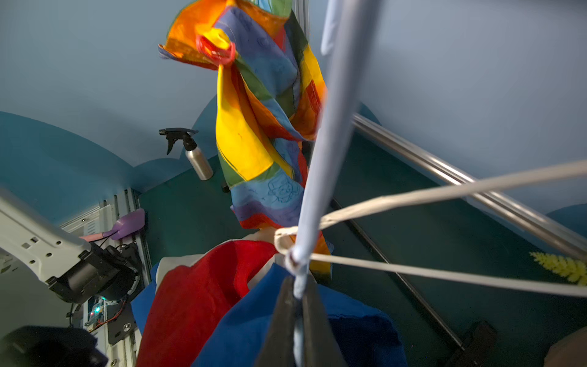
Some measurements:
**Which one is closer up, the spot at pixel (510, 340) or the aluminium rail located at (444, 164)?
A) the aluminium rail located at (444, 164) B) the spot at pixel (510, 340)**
B) the spot at pixel (510, 340)

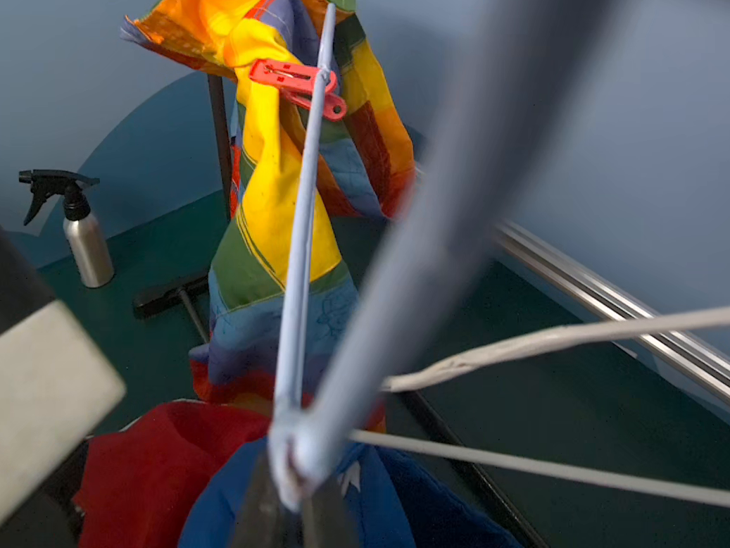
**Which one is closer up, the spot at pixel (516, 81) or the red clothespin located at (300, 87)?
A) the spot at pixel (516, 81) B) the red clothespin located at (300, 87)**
A) the spot at pixel (516, 81)

